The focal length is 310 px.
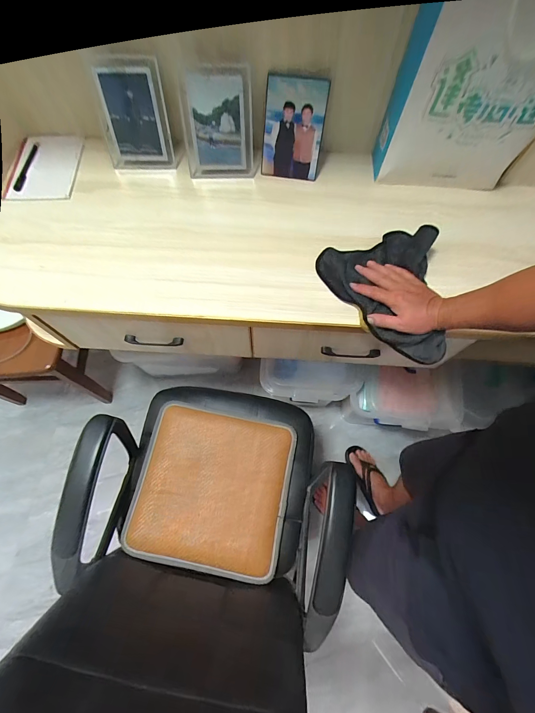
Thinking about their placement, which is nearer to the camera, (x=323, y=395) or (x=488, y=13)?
(x=488, y=13)

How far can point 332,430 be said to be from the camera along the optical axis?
4.374ft

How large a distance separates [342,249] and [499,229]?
40.2 cm

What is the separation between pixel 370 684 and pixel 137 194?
161.8cm

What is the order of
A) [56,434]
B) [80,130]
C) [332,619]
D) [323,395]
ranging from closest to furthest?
[332,619]
[80,130]
[323,395]
[56,434]

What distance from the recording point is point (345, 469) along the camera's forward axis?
681 millimetres

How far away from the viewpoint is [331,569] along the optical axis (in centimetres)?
63.1

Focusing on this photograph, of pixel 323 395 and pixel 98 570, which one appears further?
pixel 323 395

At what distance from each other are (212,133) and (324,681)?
161.6 cm

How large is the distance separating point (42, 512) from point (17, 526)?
0.10 m

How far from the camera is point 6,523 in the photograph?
1183 millimetres

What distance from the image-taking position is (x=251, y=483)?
804 millimetres

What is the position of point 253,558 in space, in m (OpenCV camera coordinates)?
(-0.034, 0.481, 0.744)

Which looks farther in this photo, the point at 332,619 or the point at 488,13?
the point at 332,619

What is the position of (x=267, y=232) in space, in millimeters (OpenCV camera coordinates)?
(-1, -262, 661)

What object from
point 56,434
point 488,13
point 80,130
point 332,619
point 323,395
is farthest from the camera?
point 56,434

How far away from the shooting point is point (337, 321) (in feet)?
1.97

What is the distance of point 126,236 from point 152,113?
0.862 feet

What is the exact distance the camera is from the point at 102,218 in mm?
690

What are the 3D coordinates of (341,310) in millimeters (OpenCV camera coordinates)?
(145, -89, 613)

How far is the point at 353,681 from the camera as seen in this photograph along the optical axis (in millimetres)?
1033

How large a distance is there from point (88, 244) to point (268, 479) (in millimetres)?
688

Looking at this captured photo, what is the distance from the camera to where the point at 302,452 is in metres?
0.87
